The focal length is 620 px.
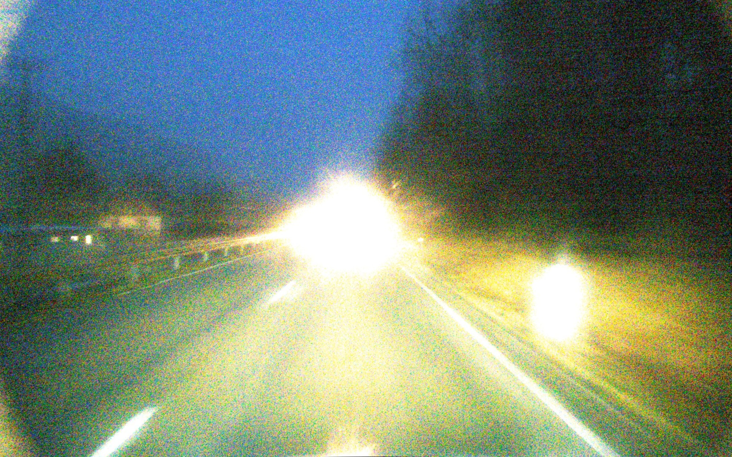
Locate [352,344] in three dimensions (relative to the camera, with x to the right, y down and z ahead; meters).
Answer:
(-0.25, 1.48, 7.93)

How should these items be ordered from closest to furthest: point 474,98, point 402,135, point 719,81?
point 719,81, point 474,98, point 402,135

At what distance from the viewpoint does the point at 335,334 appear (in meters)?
8.71

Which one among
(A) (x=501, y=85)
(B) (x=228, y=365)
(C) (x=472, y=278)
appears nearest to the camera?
(B) (x=228, y=365)

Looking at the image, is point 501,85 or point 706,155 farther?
point 501,85

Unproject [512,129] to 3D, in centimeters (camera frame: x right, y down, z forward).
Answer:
(618, -402, 2717)

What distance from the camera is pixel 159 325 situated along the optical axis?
9.18 metres

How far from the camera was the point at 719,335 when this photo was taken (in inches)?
258

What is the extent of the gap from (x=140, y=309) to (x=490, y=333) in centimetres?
617

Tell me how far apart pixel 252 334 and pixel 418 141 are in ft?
117

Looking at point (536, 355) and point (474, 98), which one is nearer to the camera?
point (536, 355)

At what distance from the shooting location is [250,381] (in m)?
6.13

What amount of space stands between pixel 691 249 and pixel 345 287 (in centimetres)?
748

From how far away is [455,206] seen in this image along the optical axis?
40.0 m

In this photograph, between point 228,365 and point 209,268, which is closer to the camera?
point 228,365

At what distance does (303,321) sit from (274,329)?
1.16m

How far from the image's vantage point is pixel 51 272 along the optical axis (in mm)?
11864

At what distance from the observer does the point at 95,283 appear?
19660 mm

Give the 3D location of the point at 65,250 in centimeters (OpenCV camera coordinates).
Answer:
(-3313, 267, 6655)

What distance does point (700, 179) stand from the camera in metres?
11.4

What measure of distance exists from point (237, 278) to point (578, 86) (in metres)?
11.0

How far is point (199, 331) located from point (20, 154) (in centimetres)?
1509

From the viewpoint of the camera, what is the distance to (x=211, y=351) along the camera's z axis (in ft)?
24.5
